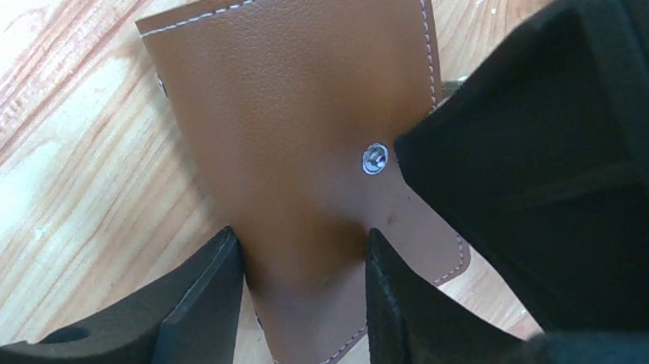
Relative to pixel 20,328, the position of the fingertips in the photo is higher.
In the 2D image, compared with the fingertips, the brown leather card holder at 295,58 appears higher.
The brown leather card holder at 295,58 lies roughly 55 mm from the fingertips.
